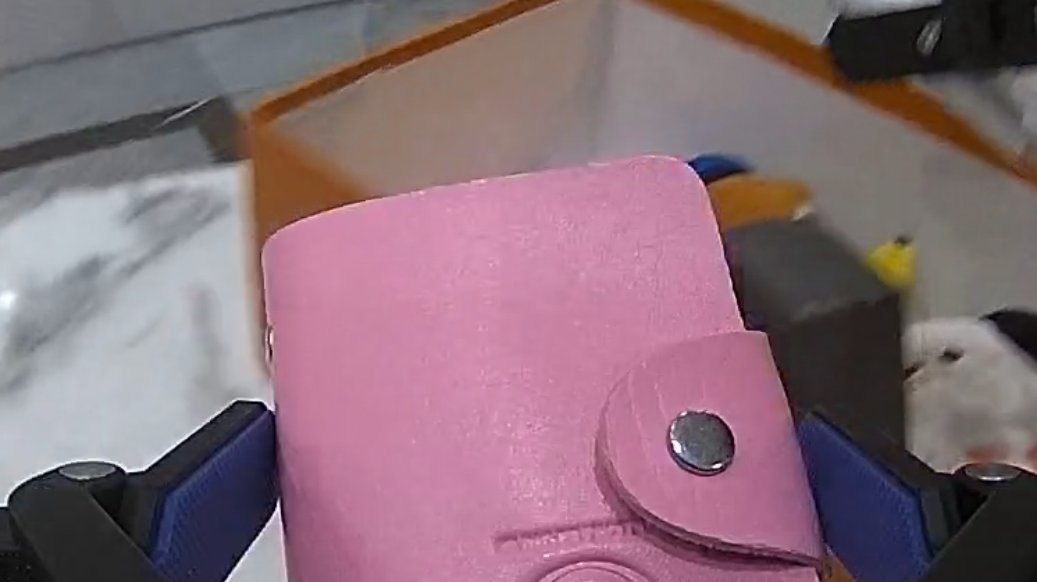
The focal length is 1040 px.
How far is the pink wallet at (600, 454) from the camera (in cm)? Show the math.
True size ≈ 6.6 cm
Edge pixels: (281, 494), (795, 430)
Apparent size = √((795 - 281)² + (494 - 430)²) = 518 px
Depth = focal length × true size / apparent size = 1040 × 6.6 / 518 = 13.3 cm
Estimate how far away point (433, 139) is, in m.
0.405
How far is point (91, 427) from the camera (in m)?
0.346
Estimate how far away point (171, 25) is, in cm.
140.4
